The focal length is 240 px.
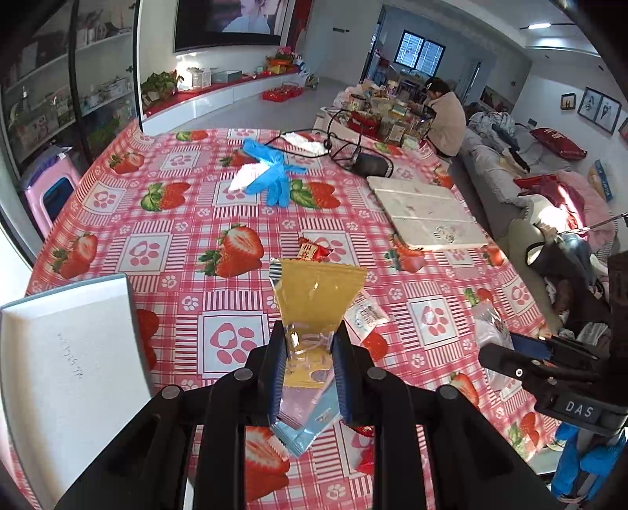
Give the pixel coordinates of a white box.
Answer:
(67, 353)

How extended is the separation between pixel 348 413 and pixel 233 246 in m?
0.26

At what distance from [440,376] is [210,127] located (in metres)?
2.08

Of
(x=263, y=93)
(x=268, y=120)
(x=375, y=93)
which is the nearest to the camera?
(x=375, y=93)

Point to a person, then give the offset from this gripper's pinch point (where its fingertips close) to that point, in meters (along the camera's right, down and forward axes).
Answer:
[442, 114], offset (1.044, -1.240, 1.259)

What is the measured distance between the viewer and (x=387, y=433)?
0.05m

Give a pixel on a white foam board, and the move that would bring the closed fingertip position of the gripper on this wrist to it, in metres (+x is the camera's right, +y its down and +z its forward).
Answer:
(428,216), offset (0.224, -0.132, 0.275)

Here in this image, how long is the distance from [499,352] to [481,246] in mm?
367

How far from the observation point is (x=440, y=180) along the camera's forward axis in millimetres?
532

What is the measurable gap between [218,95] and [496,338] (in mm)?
2412

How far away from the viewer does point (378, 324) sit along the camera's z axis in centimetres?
26.1

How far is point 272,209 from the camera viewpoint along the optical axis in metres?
0.35

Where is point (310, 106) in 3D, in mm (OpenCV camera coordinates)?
(16, -1865, 2330)

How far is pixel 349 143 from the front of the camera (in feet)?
1.73

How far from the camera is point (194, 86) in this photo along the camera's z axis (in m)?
1.53

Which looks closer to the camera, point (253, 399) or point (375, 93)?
point (253, 399)

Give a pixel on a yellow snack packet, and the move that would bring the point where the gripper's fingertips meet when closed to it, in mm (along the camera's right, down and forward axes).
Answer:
[318, 298], offset (4, -22, -31)

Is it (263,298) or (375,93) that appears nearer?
(263,298)

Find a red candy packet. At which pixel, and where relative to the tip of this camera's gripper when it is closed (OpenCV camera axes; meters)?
(312, 251), offset (0.004, -0.054, 0.144)

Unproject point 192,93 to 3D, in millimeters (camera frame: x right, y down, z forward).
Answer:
(-970, -1452, 1437)

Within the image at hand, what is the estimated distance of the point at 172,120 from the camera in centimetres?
136.8

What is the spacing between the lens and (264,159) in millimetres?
401
